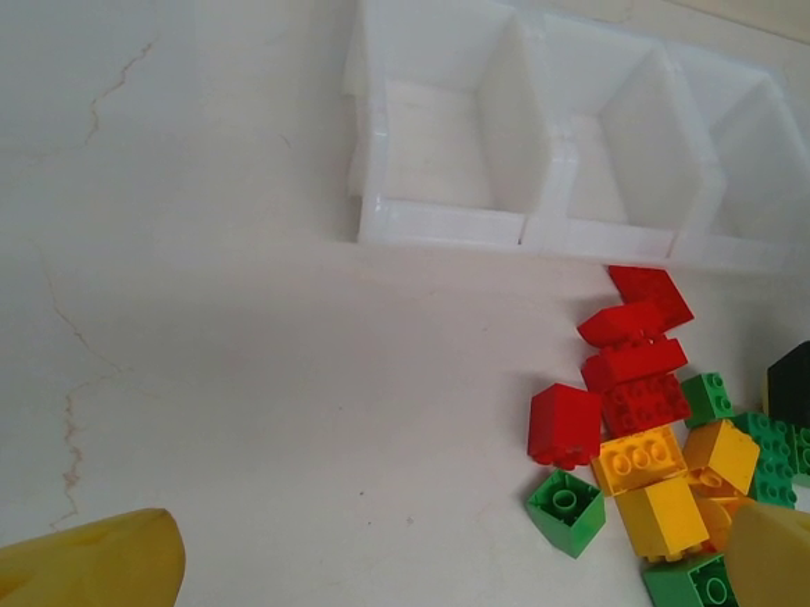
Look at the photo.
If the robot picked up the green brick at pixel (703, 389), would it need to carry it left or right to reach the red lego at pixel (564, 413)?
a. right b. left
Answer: b
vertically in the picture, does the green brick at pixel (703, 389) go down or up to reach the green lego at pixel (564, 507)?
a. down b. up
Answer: a
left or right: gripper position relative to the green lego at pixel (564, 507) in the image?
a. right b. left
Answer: b
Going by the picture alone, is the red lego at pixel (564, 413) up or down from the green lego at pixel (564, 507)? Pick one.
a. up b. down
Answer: a
